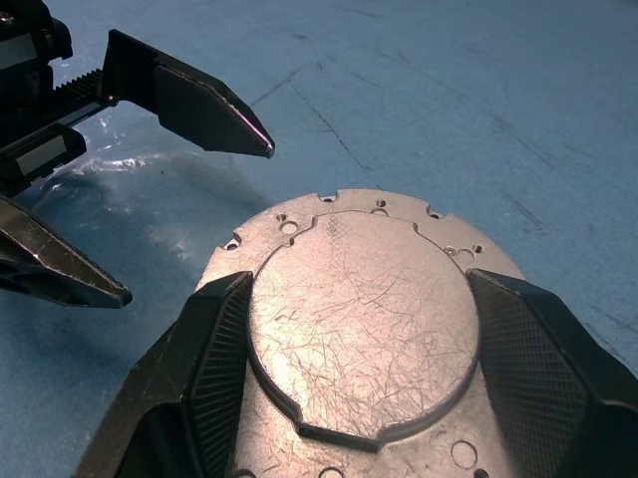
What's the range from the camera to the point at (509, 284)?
3.5 in.

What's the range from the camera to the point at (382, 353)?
3.5 in.

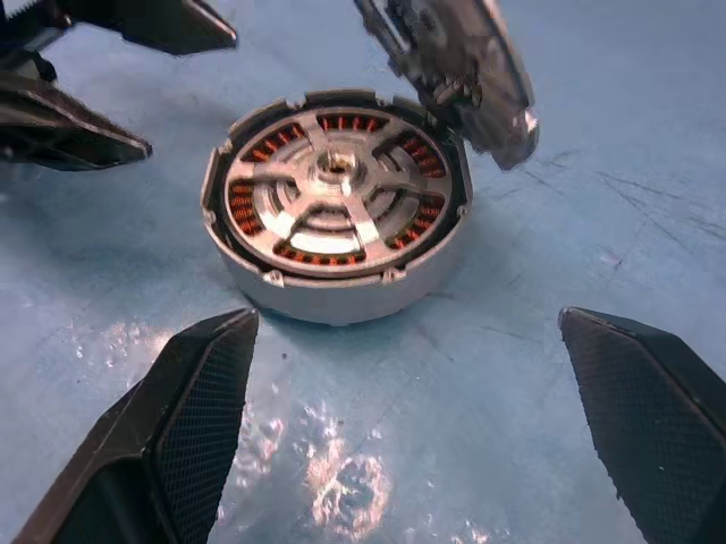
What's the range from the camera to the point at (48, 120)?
4.9 in.

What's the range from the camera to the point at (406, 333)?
6.3 in.

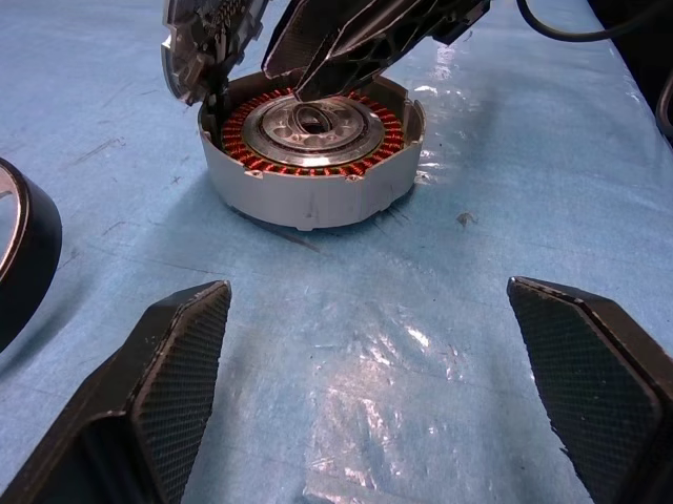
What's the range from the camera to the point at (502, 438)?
4.5 in.

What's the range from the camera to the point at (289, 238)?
6.5 in.

